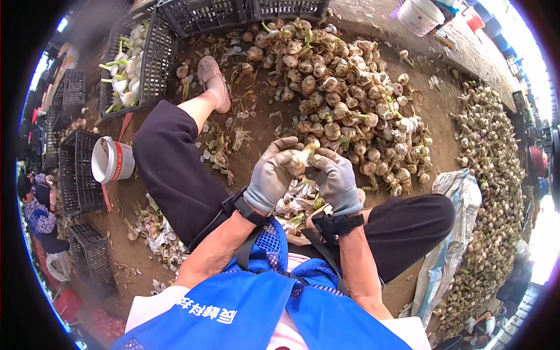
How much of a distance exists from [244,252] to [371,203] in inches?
21.32

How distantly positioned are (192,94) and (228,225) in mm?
585

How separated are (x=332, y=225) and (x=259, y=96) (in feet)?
1.72

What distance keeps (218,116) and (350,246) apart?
62.8 centimetres

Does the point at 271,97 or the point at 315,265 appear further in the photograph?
the point at 271,97

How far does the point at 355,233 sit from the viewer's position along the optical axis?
30.6cm

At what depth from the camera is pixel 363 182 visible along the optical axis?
25.84 inches

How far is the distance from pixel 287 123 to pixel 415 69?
29.10 inches

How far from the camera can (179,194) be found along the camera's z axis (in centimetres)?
27.1

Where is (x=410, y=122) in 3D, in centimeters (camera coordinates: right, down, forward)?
(43.8, -18.4, 55.0)

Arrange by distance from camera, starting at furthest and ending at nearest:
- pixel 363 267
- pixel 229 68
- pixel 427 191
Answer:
pixel 427 191, pixel 229 68, pixel 363 267

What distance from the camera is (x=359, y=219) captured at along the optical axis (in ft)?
1.02

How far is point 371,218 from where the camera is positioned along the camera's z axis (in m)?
0.42

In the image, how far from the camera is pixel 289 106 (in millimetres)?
642

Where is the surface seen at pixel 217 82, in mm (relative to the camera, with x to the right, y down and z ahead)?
(-257, -310, 529)

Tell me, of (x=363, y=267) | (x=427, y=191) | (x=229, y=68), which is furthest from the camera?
(x=427, y=191)

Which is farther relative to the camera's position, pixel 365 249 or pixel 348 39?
pixel 348 39

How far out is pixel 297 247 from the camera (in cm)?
41.7

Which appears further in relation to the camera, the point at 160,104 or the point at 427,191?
the point at 427,191

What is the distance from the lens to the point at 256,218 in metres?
0.34

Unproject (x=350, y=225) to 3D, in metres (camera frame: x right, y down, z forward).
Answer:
(0.104, 0.095, 0.305)

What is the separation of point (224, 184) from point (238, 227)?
0.36 m

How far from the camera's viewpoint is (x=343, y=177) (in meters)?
0.31
